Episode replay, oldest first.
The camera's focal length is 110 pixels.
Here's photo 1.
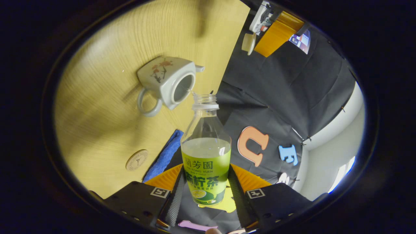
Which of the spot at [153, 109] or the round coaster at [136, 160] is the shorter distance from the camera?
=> The spot at [153, 109].
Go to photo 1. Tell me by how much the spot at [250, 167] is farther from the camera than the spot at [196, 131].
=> Approx. 570 millimetres.
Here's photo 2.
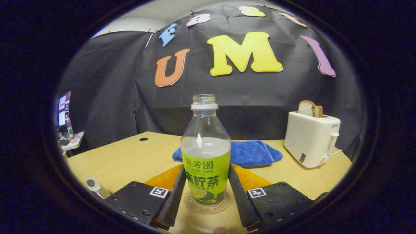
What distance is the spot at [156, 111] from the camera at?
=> Approx. 697 millimetres.
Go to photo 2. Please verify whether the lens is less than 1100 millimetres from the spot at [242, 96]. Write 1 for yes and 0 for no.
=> 1
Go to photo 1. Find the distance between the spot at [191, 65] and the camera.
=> Approx. 115 millimetres.
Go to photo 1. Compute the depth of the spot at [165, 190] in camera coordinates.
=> Approx. 62 millimetres.
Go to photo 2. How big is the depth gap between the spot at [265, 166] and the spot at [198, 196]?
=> Approx. 139 millimetres.
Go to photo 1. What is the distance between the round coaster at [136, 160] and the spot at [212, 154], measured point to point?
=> Approx. 256 millimetres.
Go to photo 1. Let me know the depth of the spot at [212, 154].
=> Approx. 96 millimetres.
